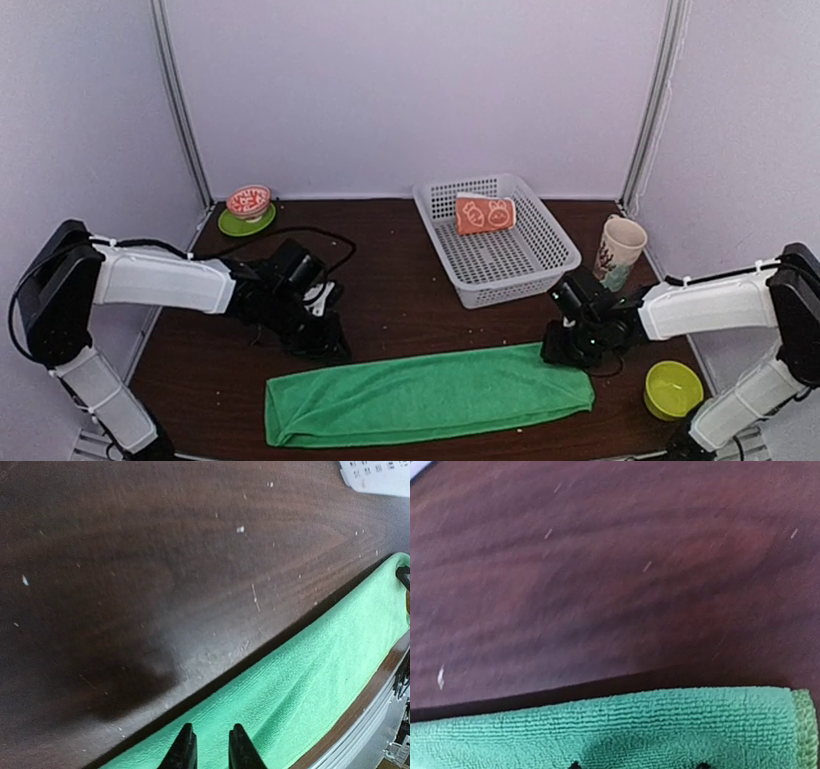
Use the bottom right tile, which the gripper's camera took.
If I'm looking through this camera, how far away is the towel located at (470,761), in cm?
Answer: About 11.1 cm.
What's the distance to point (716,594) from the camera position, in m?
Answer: Depth: 0.092 m.
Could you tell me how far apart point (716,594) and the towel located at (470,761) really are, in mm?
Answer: It comes to 112 mm.
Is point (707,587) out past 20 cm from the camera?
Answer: no
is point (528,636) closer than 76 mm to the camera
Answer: no
